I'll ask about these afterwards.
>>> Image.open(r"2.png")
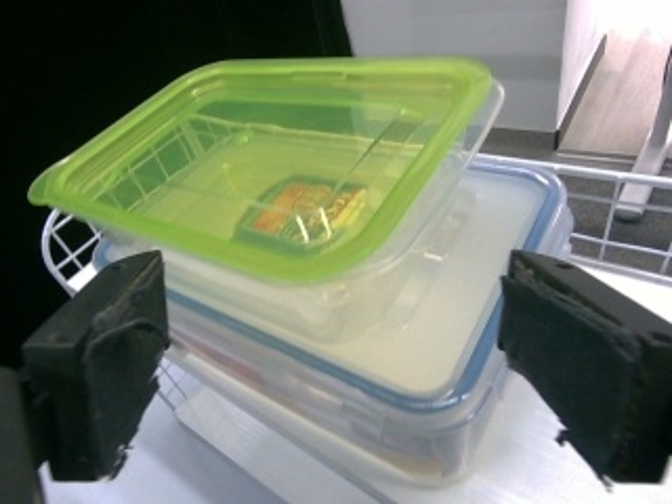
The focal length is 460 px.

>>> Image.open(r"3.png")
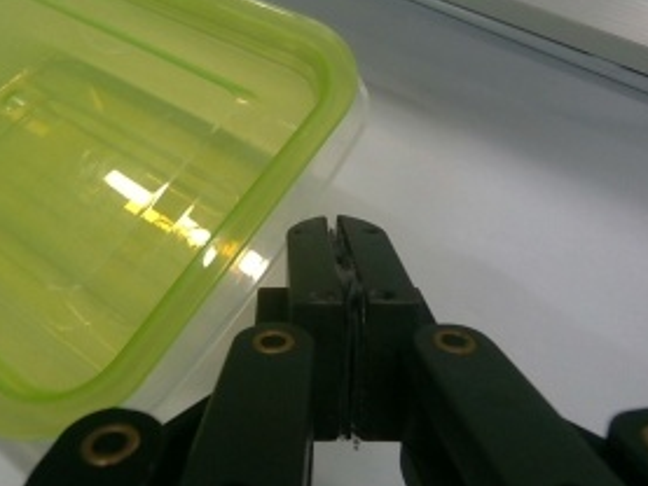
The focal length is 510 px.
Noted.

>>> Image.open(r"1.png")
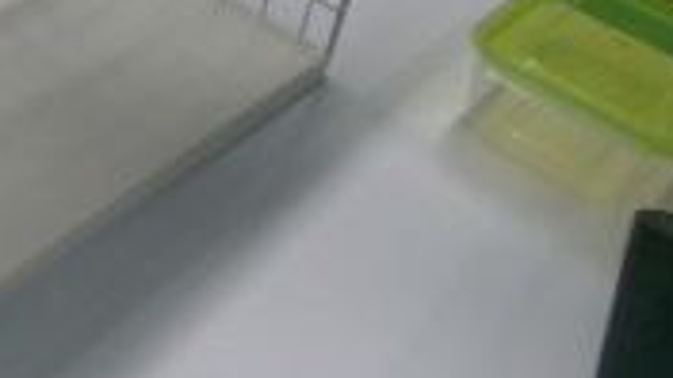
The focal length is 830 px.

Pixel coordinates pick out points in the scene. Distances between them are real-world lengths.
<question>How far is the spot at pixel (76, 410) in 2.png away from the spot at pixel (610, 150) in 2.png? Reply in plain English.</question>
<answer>approx 184 cm</answer>
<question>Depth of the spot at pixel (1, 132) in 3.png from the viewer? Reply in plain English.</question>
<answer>The depth is 18 cm.</answer>
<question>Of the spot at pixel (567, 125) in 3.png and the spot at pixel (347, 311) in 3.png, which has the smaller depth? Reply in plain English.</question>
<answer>Closer: the spot at pixel (347, 311) in 3.png</answer>
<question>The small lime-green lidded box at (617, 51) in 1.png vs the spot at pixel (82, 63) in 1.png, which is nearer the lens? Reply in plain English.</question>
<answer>That's the spot at pixel (82, 63) in 1.png.</answer>
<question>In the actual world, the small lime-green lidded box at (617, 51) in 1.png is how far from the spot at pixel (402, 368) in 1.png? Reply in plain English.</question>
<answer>Somewhere around 23 cm.</answer>
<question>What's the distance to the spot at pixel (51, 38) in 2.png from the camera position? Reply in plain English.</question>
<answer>95 cm, roughly.</answer>
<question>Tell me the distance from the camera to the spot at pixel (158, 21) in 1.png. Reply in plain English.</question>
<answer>Looks like 42 cm.</answer>
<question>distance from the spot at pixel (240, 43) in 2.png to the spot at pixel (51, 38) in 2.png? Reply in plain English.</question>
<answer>Just about 52 cm.</answer>
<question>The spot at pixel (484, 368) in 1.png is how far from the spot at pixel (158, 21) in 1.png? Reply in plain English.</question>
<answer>It comes to 23 cm.</answer>
